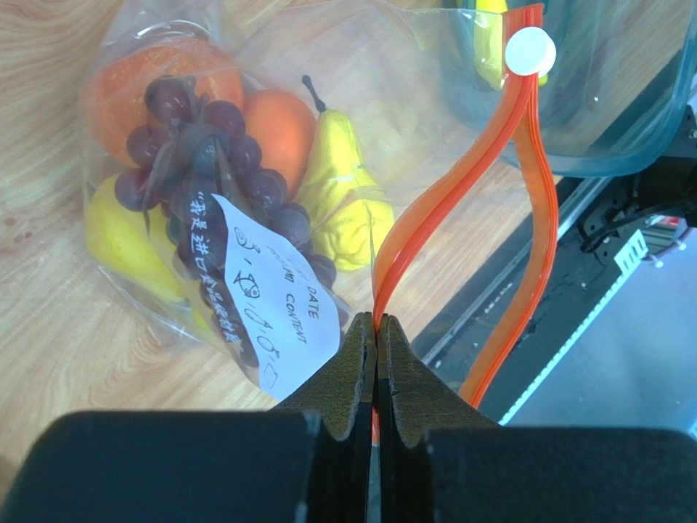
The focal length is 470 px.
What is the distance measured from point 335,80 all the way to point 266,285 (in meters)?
0.213

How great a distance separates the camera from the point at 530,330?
48.0 cm

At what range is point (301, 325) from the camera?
0.187m

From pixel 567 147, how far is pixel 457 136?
0.439 feet

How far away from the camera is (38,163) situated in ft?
0.946

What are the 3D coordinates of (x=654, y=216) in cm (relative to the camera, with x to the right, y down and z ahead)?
(35.7, -5.2, 52.5)

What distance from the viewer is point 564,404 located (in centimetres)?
53.5

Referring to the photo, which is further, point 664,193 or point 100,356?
point 664,193

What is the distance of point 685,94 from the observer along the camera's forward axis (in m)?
0.393

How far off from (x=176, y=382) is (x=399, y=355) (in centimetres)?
28.8

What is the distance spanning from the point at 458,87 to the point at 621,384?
0.440 metres

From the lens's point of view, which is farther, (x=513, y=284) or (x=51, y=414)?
(x=513, y=284)

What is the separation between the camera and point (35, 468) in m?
0.033

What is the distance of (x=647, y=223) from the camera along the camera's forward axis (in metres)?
0.523

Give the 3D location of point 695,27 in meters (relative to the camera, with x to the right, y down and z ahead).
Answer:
(0.298, -0.202, 0.384)

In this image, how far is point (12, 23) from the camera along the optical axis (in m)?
0.270

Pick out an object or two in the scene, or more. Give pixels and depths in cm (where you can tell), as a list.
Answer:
- orange-red zipper strip (454, 175)
- yellow pear (345, 186)
- white slider (530, 50): 12.1 cm

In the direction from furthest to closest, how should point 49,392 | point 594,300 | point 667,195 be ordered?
point 594,300
point 667,195
point 49,392
